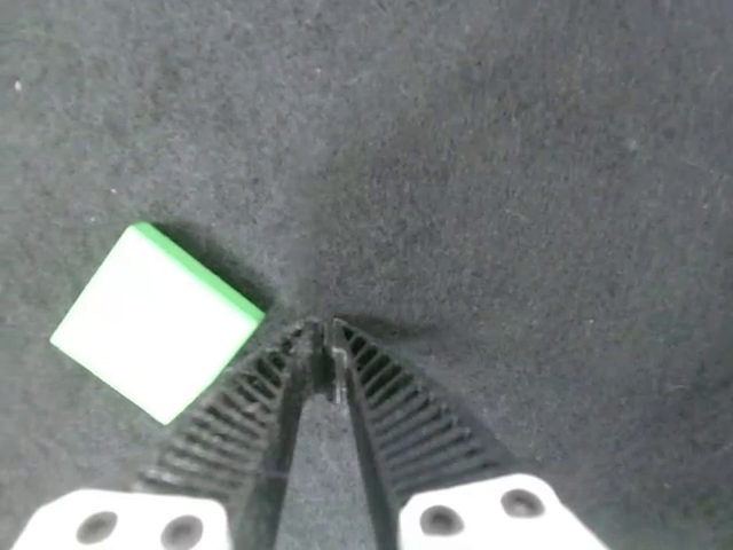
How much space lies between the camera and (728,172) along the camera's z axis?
112 mm

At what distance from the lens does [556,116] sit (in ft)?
0.367

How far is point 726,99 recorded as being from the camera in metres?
0.109

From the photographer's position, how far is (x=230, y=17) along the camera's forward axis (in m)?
0.111

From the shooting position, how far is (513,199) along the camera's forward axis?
0.116 m

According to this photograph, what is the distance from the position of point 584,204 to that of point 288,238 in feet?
0.219

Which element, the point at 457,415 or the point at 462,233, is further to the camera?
the point at 462,233

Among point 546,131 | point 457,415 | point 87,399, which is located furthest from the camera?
point 87,399

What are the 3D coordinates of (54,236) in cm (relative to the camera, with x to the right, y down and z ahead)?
(-7.2, -0.7, 12.4)

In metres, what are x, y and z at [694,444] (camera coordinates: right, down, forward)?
(0.080, 0.042, 0.124)

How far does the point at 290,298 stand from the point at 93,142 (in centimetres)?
5.7

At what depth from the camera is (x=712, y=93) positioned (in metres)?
0.109

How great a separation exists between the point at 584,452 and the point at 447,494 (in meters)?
0.067

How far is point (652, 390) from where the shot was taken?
4.82 inches

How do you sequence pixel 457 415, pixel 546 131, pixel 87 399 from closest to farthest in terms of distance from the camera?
1. pixel 457 415
2. pixel 546 131
3. pixel 87 399

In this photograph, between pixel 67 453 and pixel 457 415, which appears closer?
pixel 457 415

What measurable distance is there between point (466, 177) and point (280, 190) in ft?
0.137

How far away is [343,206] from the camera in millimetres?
118

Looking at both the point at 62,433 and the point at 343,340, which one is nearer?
the point at 343,340

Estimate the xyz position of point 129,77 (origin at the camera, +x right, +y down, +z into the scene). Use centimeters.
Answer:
(-5.1, -4.2, 11.5)

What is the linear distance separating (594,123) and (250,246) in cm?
8.1

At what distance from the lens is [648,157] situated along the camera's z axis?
11.2 cm

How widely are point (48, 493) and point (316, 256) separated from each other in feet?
0.321
